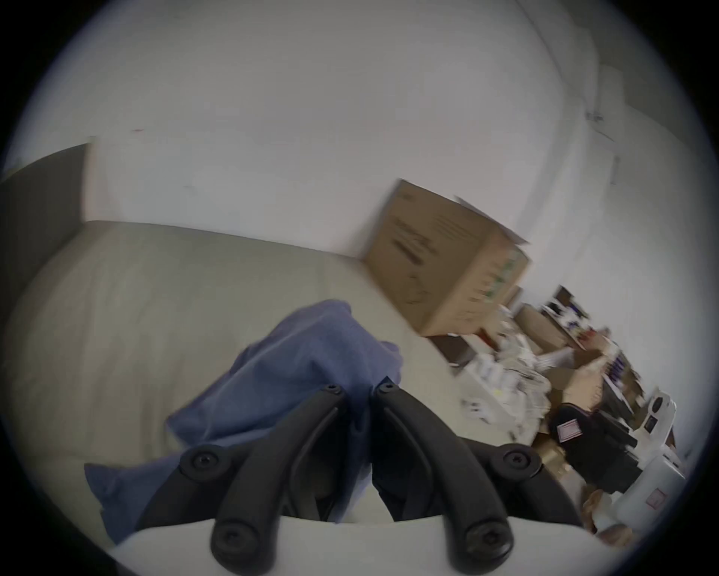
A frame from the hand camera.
Operator: From the camera, how far is point (x=400, y=177)? Reply in plain English.
Robot: It's 98.4 centimeters away.
Operator: What is the distance between the camera and point (x=470, y=161)? Reply in plain English.
Robot: It's roughly 105.1 centimeters from the lens.
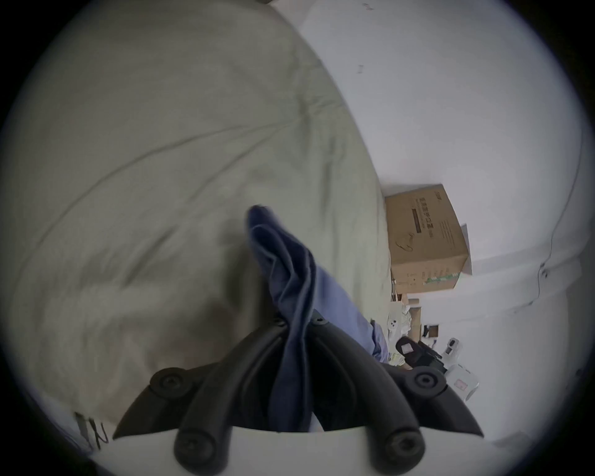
Operator: From the camera, how far is point (x=367, y=205)? Reply in plain English.
Robot: It's 53.6 centimeters away.
Operator: What is the distance between the camera and point (x=256, y=152)? Reply in plain English.
Robot: It's roughly 15.0 centimeters from the lens.
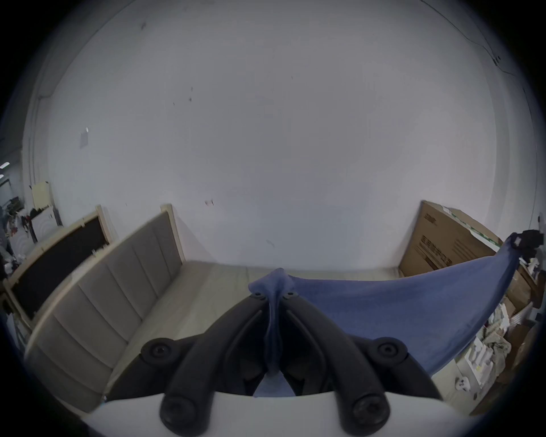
Operator: From the camera, how far is point (x=163, y=216)? Reply in plain English.
Robot: It's 75.4 centimeters away.
Operator: What is the distance between the camera and point (x=226, y=206)? Reply in plain English.
Robot: It's roughly 81.8 centimeters from the lens.
